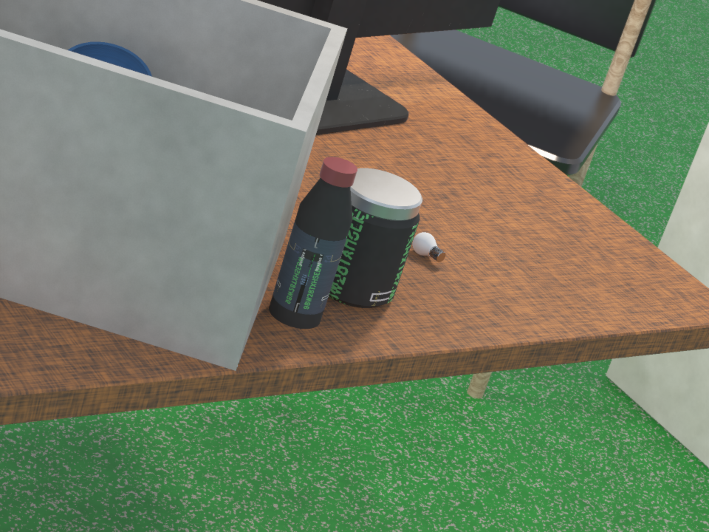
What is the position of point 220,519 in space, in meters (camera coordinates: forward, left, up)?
(2.467, 0.189, -0.357)

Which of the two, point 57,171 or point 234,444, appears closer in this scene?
point 57,171

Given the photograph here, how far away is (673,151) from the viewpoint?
431.7cm

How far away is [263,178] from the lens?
135.7 cm

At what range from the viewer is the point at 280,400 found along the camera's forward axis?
2.790 metres

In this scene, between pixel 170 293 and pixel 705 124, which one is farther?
pixel 705 124

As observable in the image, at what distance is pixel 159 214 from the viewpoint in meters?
1.381

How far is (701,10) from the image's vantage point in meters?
5.522

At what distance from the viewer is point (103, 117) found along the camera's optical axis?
1.351 metres

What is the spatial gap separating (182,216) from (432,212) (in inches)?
19.30

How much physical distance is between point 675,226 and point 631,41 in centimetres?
33.3

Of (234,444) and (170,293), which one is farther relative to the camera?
(234,444)

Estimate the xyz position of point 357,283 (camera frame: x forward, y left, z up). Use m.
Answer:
(1.570, -0.003, -0.016)

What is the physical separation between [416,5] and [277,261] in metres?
0.542

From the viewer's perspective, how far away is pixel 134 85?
133.7cm

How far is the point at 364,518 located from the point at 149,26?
1.169m

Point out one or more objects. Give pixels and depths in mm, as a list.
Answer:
- bottle [314,247]: 1488 mm
- jar [377,239]: 1550 mm

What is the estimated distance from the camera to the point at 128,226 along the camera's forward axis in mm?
1388
